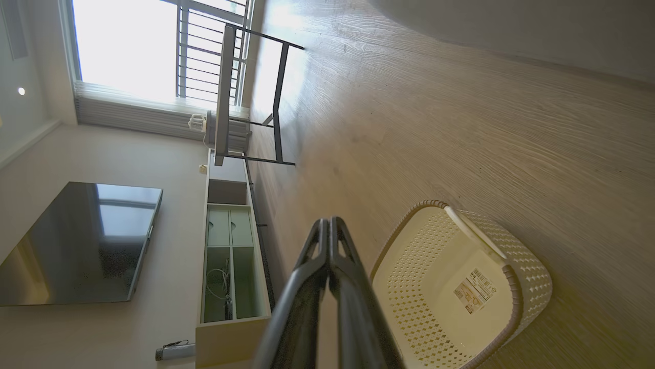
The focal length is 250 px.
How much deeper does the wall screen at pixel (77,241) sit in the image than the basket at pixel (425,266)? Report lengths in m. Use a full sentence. The offset in depth of the wall screen at pixel (77,241) relative to the basket at pixel (425,266) is 1.1 meters.
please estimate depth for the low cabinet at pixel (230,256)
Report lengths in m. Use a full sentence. The camera sees the low cabinet at pixel (230,256) at a depth of 1.6 meters.
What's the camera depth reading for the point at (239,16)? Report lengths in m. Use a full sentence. In this image, the depth of the point at (239,16) is roughly 3.0 meters.
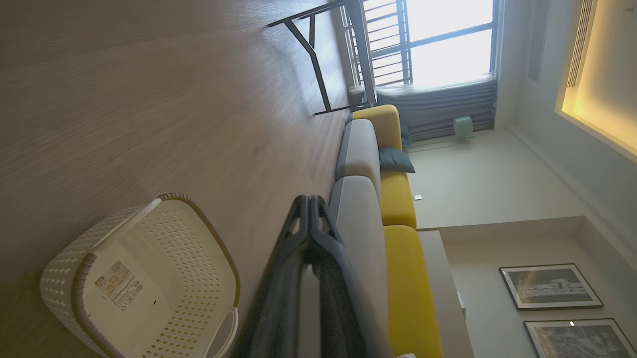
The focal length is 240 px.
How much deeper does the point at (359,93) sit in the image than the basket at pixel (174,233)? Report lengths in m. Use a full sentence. The offset in depth of the point at (359,93) relative to the basket at pixel (174,233) is 3.0 meters.
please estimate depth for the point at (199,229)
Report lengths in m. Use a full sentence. The camera sees the point at (199,229) at a depth of 0.5 meters.
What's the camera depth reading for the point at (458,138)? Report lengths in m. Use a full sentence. In this image, the depth of the point at (458,138) is roughly 3.4 meters.
